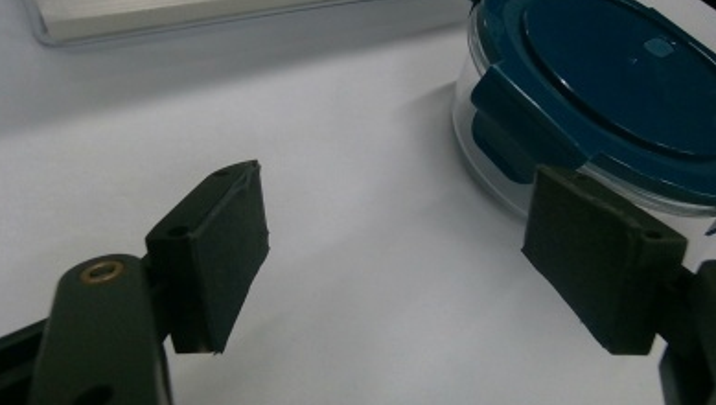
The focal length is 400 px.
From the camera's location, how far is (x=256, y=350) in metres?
0.138

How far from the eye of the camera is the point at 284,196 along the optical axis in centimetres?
17.5

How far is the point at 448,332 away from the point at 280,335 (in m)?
0.065

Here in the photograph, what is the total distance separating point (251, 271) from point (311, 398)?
61 millimetres

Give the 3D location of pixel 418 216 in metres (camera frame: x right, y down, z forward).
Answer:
(0.028, 0.006, 0.186)

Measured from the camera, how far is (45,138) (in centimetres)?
16.2

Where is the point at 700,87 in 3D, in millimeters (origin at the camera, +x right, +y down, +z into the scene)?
(157, -53, 177)

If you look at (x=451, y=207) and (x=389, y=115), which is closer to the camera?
(x=451, y=207)

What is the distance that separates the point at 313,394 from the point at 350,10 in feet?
0.768

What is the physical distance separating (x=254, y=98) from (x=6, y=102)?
99mm

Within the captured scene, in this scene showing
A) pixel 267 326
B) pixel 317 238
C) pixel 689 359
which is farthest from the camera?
pixel 317 238

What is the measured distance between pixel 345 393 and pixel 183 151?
11.8cm

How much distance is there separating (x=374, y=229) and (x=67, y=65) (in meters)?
0.158

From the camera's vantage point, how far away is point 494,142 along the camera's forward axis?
0.159 metres

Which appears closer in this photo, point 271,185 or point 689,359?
point 689,359

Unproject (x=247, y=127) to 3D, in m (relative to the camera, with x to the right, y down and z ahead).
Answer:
(-0.052, -0.035, 0.190)

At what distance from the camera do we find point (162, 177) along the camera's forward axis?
165 millimetres

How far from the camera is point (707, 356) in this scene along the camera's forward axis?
0.060m

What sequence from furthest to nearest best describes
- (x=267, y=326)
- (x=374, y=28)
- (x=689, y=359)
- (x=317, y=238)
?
(x=374, y=28) → (x=317, y=238) → (x=267, y=326) → (x=689, y=359)

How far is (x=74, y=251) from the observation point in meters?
0.141

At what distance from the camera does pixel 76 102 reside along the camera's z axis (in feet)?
0.573

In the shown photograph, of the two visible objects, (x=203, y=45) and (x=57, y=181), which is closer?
(x=57, y=181)

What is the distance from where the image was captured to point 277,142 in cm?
19.0
